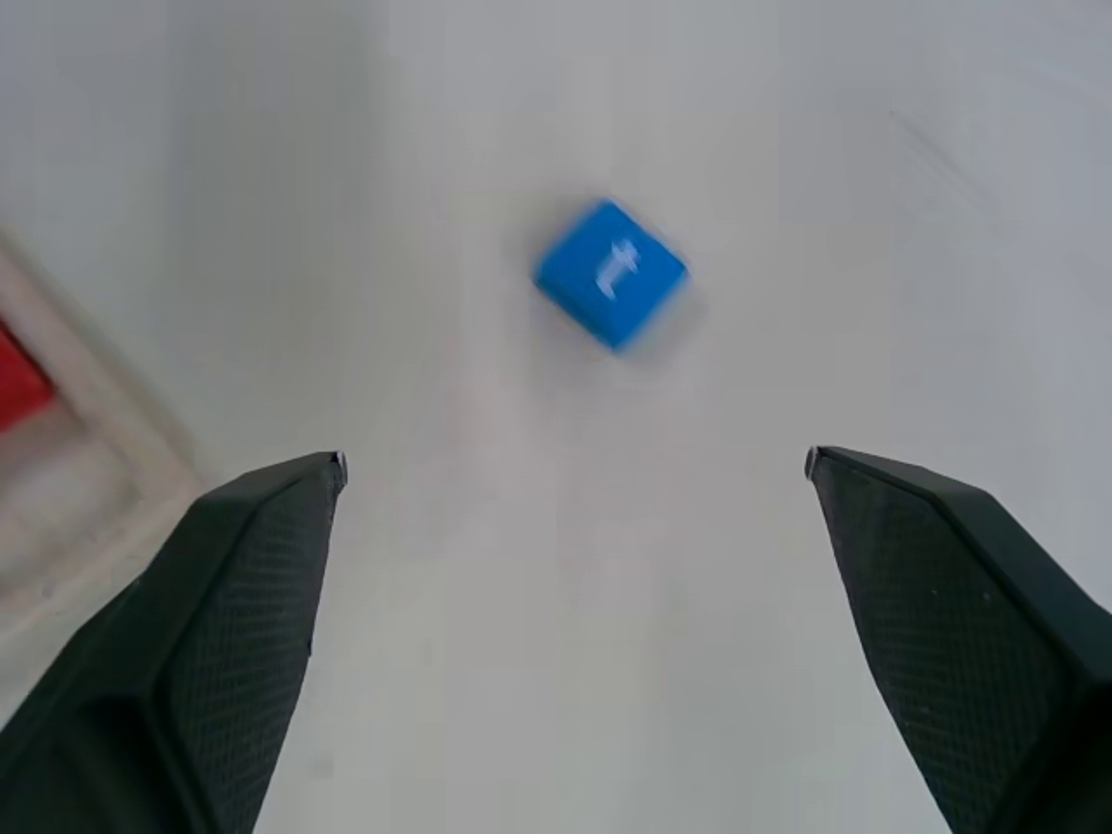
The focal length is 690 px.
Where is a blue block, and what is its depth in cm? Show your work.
Location: (608, 273)
Opposite edges: (567, 237), (652, 311)
Apparent size = sqrt((652 - 567)^2 + (311 - 237)^2) = 113 px
Real size: about 3.1 cm
Depth = focal length * real size / apparent size = 690 * 3.1 / 113 = 18.9 cm
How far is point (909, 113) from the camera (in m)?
0.227
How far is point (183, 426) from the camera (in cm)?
15.5
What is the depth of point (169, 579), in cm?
6.3
